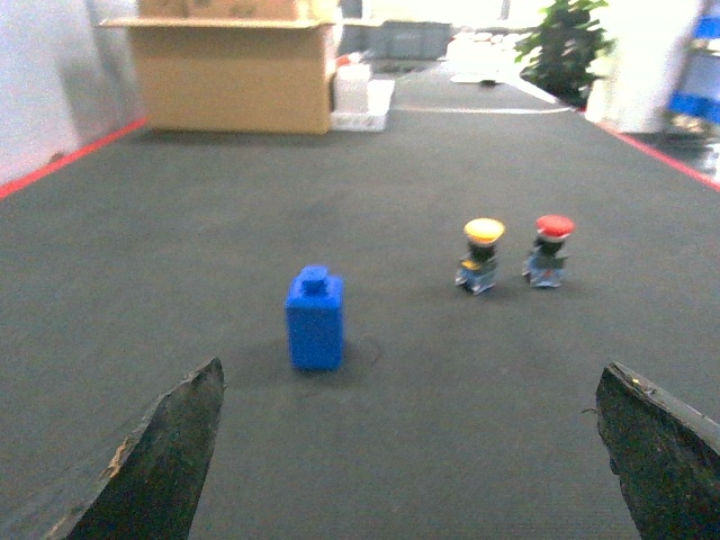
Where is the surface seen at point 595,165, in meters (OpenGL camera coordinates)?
(0.484, 0.247, -0.970)

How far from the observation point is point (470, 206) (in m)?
0.760

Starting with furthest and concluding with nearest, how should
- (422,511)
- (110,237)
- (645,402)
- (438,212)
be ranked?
(438,212), (110,237), (422,511), (645,402)

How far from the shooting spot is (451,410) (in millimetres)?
381

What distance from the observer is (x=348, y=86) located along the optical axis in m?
1.135

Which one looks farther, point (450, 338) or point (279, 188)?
point (279, 188)

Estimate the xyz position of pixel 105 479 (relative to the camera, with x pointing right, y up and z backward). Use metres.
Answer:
(-0.037, -0.028, -0.064)

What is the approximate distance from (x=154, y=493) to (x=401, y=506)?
272mm

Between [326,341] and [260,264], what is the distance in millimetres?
215

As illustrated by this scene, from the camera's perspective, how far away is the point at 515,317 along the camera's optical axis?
0.486 metres

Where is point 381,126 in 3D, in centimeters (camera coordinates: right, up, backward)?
(3.2, 40.2, -117.9)

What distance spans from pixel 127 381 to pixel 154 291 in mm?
146

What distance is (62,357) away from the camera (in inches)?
16.80

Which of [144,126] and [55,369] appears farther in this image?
[144,126]

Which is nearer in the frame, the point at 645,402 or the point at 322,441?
the point at 645,402

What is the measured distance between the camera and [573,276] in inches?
21.98

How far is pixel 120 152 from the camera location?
99.5cm

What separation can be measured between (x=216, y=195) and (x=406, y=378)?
1.737ft

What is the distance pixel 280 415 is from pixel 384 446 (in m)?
0.088

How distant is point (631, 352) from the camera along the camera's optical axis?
442mm

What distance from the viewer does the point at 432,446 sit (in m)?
0.352

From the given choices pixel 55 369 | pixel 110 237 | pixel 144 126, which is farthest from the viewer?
pixel 144 126

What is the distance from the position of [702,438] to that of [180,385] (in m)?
0.089
